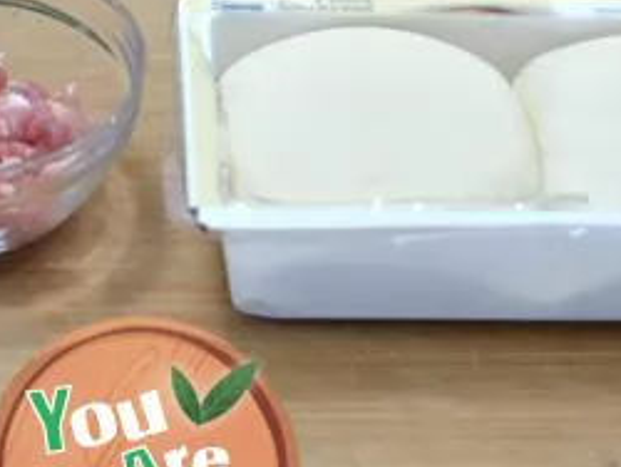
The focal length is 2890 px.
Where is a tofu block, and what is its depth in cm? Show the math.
Location: (373, 122)
Edges: (222, 108), (532, 137)
Span in pixels = sqrt((532 - 222)**2 + (137 - 108)**2) = 311 px
Actual span ~ 9.0 cm
Depth = focal length * actual span / span in pixels = 2890 * 9.0 / 311 = 83.6 cm
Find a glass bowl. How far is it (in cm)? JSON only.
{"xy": [13, 36], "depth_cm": 90.9}
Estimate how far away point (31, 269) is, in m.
0.846
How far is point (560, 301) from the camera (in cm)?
82.7
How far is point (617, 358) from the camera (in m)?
0.828
